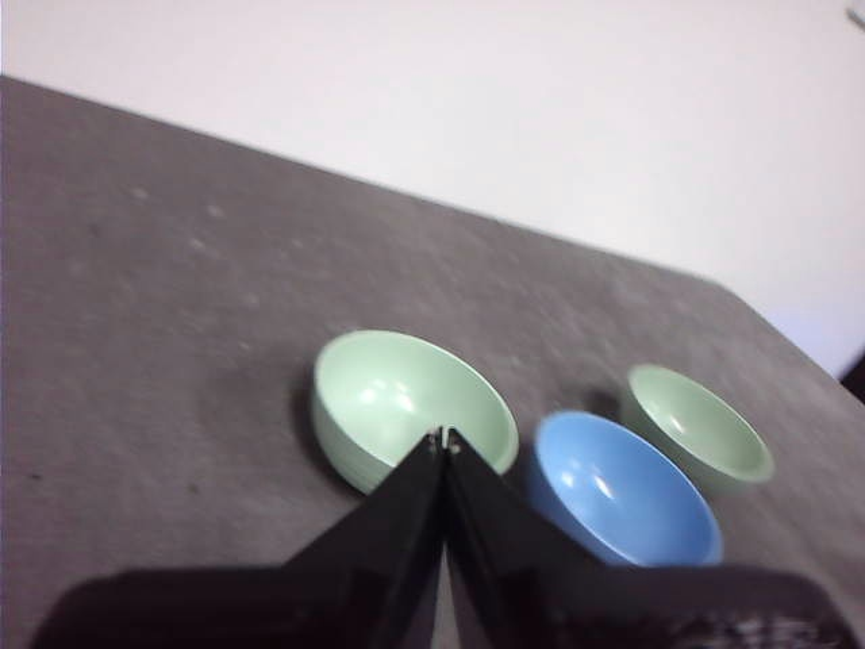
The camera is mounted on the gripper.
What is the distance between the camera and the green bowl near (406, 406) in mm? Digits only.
445
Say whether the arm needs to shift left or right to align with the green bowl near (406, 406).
left
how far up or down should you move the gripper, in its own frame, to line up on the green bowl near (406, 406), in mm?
down: 140
